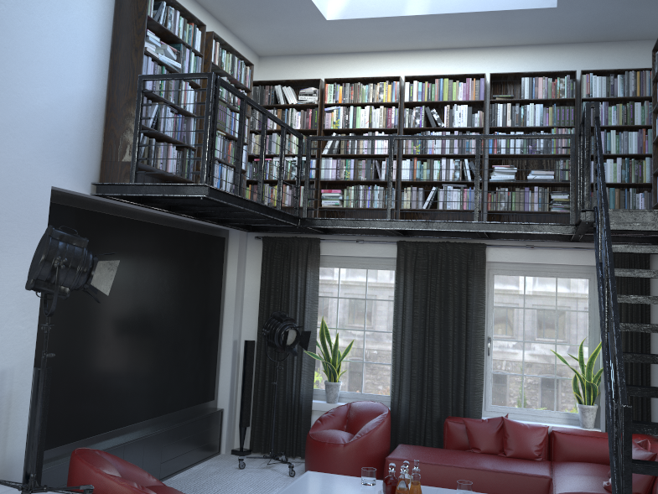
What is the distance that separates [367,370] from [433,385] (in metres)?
0.81

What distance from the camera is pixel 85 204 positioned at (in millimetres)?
5673

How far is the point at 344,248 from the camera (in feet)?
27.1

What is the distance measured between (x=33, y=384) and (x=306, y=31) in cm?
464

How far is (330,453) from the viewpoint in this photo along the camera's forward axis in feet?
23.5

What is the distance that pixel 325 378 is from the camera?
8.37 meters

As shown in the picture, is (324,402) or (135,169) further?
(324,402)

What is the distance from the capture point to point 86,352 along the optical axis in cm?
581

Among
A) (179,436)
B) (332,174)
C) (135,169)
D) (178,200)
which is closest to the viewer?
(135,169)

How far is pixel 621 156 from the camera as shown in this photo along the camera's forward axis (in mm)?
7357

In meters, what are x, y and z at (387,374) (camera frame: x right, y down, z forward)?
(0.63, 1.38, 8.18)

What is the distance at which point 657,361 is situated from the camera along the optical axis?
4.46m

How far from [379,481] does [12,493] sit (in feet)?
9.99

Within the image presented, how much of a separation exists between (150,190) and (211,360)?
308 cm

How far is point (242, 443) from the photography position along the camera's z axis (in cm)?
821

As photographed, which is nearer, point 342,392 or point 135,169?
point 135,169

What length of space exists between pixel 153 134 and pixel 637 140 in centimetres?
463

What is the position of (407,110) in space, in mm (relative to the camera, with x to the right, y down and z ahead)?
(846, -1466, 7907)

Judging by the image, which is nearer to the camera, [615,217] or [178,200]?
[615,217]

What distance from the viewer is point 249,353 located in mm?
8225

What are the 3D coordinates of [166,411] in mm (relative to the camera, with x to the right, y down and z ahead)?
(-1537, 1546, 7115)

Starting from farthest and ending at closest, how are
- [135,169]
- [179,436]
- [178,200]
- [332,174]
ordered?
[332,174] > [179,436] > [178,200] > [135,169]

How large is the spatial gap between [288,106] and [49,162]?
3702 millimetres
